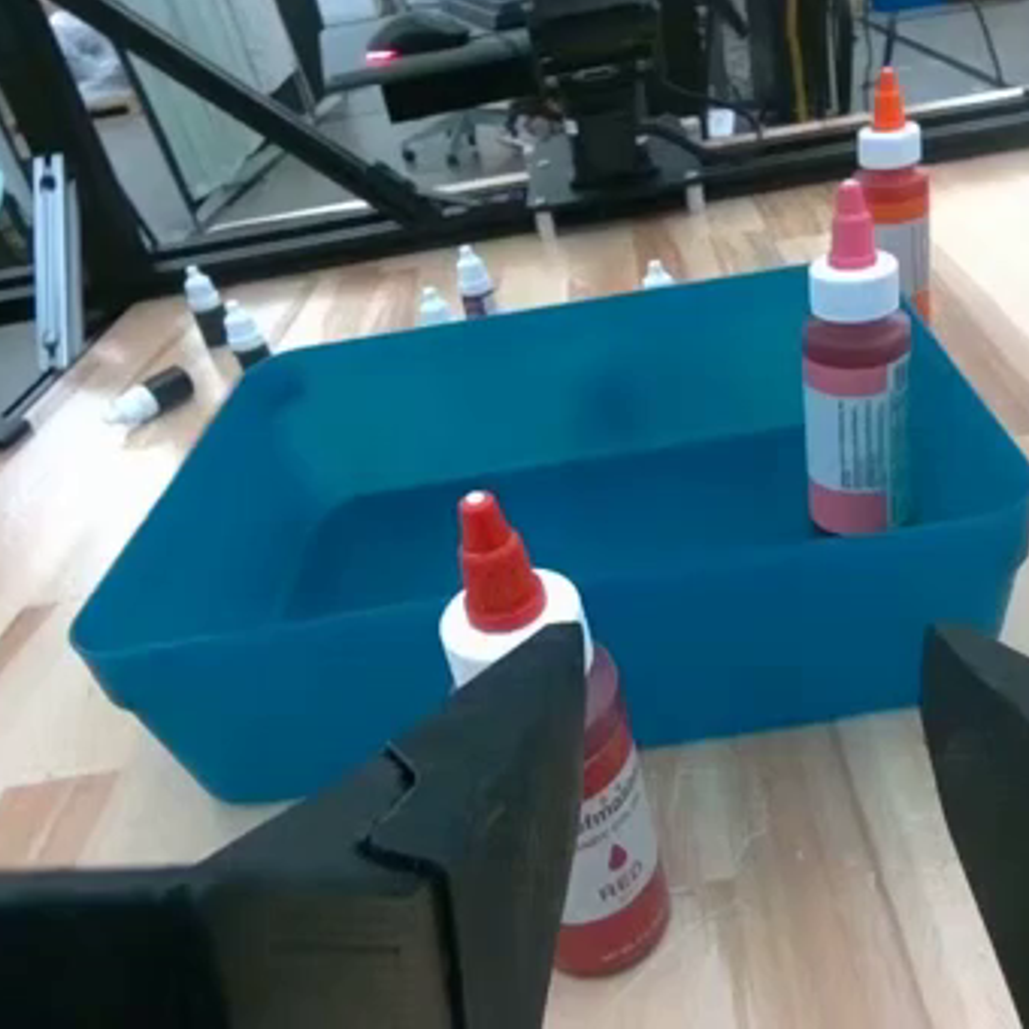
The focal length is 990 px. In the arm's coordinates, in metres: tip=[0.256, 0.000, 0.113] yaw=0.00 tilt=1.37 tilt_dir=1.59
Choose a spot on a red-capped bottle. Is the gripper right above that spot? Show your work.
Red-capped bottle: pixel (512, 600)
Going straight down, the gripper lands: below the image
Error right in the image ~ -0.037 m
Error up in the image ~ 0.045 m
Image right, in the arm's axes = (cos(yaw), sin(yaw)) = (cos(0.00), sin(0.00)) = (1.000, 0.000)
Image up, in the arm's axes = (-sin(yaw), cos(yaw)) = (0.000, 1.000)
Move = error right * image right + error up * image up = -0.037 * (1.000, 0.000) + 0.045 * (0.000, 1.000) = (-0.037, 0.045) m
Goal = tip + move = (0.256, 0.000) + (-0.037, 0.045) = (0.219, 0.045) m
Length of the move = sqrt((-0.037)**2 + 0.045**2) = 0.058 m
Lined up (within 0.02 m)? 0.058 >= 0.02, so no
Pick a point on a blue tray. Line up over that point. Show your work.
Blue tray: pixel (612, 407)
Going straight down, the gripper lands: below the image
Error right in the image ~ -0.040 m
Error up in the image ~ 0.286 m
Image right, in the arm's axes = (cos(yaw), sin(yaw)) = (cos(0.00), sin(0.00)) = (1.000, 0.000)
Image up, in the arm's axes = (-sin(yaw), cos(yaw)) = (0.000, 1.000)
Move = error right * image right + error up * image up = -0.040 * (1.000, 0.000) + 0.286 * (0.000, 1.000) = (-0.040, 0.286) m
Goal = tip + move = (0.256, 0.000) + (-0.040, 0.286) = (0.216, 0.286) m
Length of the move = sqrt((-0.040)**2 + 0.286**2) = 0.289 m
Lined up already (within 0.02 m)? 0.289 >= 0.02, so no
